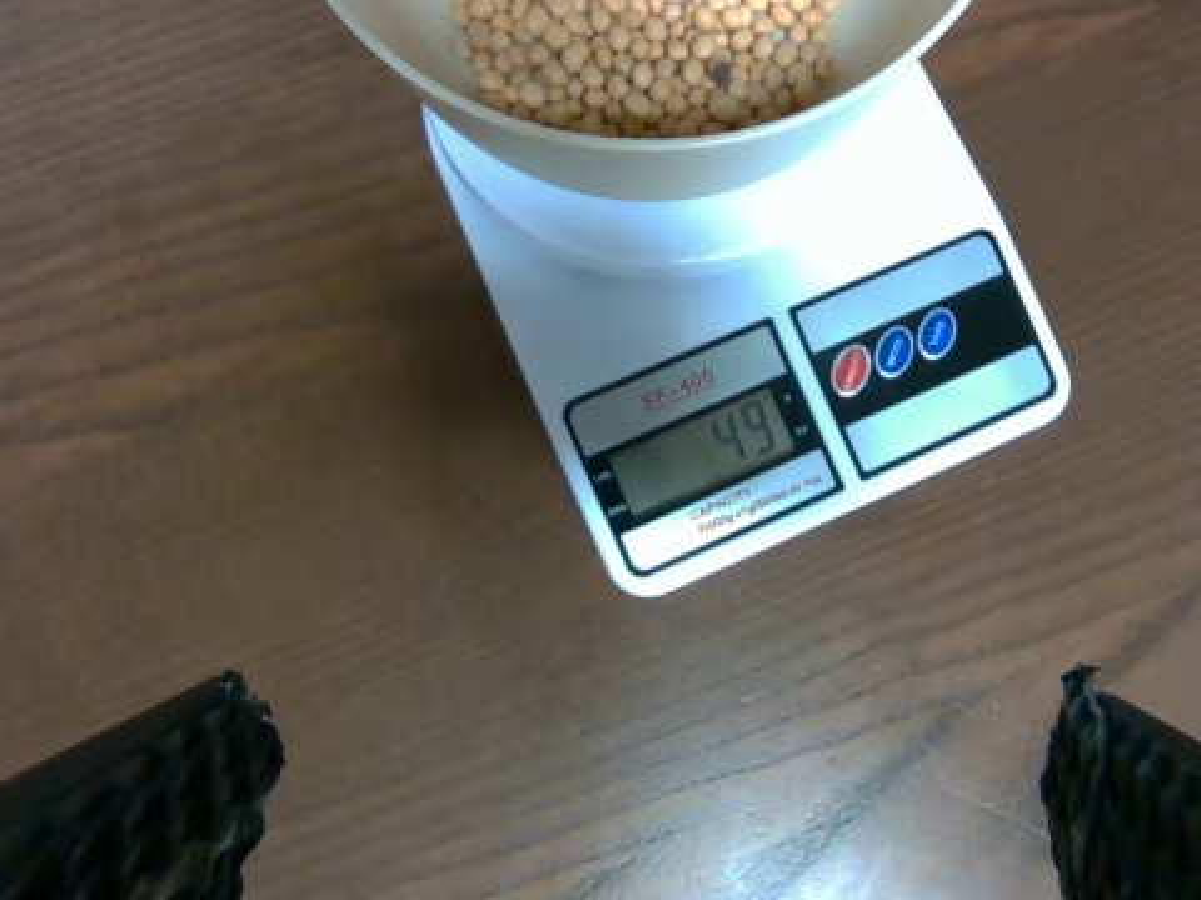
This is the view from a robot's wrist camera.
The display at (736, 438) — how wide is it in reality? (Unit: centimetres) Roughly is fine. ~2 cm.
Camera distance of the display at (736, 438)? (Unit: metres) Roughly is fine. ~0.24 m.
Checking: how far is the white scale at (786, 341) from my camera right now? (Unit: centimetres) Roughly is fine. ~24 cm.
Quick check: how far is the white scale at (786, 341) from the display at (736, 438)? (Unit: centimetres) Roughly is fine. ~3 cm.
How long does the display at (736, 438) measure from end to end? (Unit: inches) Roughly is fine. ~2 in.
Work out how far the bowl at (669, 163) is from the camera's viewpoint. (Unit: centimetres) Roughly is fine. ~17 cm.
